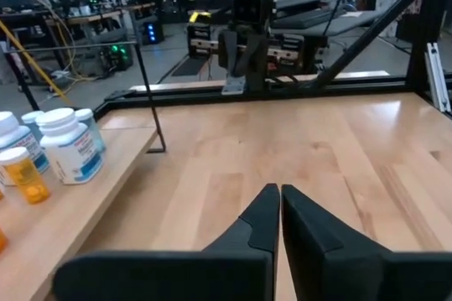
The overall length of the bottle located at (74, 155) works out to 89 millimetres.
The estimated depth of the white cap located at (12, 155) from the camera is 274 millimetres.
